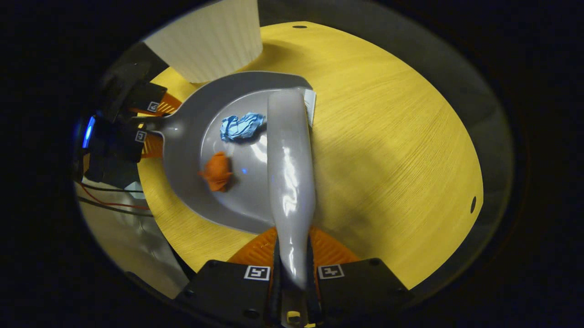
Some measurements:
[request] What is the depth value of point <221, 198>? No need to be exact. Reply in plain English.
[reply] In camera coordinates, point <221, 198> has a depth of 0.19m.
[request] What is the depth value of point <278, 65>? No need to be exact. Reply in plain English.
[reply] In camera coordinates, point <278, 65> has a depth of 0.19m.
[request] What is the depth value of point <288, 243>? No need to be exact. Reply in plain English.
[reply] In camera coordinates, point <288, 243> has a depth of 0.10m.
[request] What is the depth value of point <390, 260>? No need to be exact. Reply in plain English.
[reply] In camera coordinates, point <390, 260> has a depth of 0.16m.
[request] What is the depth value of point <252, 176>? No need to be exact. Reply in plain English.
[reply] In camera coordinates, point <252, 176> has a depth of 0.18m.
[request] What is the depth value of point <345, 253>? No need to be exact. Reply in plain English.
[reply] In camera coordinates, point <345, 253> has a depth of 0.09m.
